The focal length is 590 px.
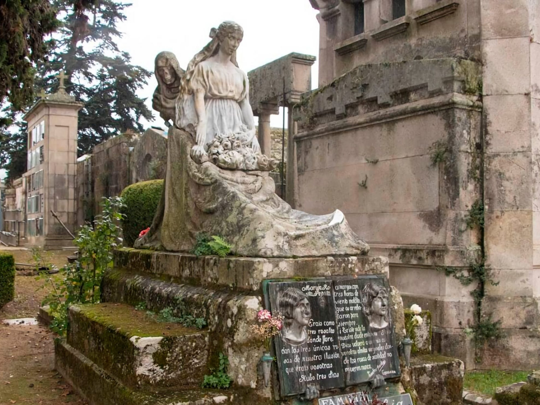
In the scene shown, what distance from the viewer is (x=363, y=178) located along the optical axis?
7.97 metres

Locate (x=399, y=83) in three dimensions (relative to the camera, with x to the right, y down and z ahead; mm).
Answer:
(1606, -1480, 7369)

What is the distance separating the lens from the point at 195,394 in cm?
405

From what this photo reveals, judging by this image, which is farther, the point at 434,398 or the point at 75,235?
the point at 75,235

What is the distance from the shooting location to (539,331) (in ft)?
21.6

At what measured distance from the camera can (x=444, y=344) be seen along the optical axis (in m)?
6.74

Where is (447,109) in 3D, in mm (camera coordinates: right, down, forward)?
(2026, -1063, 6813)

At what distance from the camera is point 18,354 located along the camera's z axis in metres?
6.91

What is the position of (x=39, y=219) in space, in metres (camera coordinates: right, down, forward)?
(-8.62, 0.63, 21.65)

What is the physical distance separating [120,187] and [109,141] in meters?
2.28

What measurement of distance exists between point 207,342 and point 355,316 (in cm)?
113

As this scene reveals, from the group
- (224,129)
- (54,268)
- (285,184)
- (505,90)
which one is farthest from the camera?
(285,184)

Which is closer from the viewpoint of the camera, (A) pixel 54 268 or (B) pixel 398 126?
(B) pixel 398 126

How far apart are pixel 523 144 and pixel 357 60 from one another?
2939 mm

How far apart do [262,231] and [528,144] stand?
150 inches

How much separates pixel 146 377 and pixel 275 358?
35.9 inches

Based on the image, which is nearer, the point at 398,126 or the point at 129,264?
the point at 129,264

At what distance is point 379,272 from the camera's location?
4785 mm

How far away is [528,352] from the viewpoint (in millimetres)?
6558

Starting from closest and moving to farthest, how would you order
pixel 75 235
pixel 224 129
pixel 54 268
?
pixel 224 129, pixel 54 268, pixel 75 235

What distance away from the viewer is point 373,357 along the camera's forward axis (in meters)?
4.46

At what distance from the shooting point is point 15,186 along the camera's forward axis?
28.5 meters

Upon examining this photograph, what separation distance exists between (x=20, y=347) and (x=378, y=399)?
4952 mm
